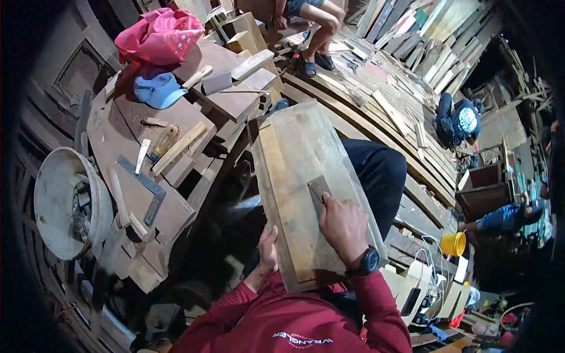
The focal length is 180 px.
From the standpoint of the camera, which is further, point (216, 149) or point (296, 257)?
point (216, 149)

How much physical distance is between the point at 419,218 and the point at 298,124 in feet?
5.535

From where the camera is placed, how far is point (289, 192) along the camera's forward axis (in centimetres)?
49.5

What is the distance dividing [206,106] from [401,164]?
2.129 feet

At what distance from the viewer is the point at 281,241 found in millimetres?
457

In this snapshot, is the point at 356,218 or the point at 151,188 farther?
the point at 151,188

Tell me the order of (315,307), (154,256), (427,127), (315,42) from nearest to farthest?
(315,307) < (154,256) < (315,42) < (427,127)

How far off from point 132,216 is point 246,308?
0.409 m

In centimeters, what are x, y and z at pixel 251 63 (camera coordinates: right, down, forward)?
(-13.0, -38.4, 53.6)

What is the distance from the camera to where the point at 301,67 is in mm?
1376

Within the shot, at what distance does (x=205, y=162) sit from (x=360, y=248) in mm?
634

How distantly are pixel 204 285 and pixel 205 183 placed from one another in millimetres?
613

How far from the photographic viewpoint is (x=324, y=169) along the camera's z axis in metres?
0.489

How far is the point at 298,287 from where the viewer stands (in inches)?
15.78

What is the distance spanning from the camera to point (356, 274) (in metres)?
0.277

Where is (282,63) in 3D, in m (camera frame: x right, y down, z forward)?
(-0.067, -1.073, 1.532)

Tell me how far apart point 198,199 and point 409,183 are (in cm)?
174.6

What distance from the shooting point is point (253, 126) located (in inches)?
25.25

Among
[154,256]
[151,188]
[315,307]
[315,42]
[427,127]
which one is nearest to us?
[315,307]

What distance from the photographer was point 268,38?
1.063m

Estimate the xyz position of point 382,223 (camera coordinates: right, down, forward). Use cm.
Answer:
(25.7, 13.8, 43.1)

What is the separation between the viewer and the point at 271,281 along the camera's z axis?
41.5 centimetres

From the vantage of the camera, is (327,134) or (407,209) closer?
(327,134)
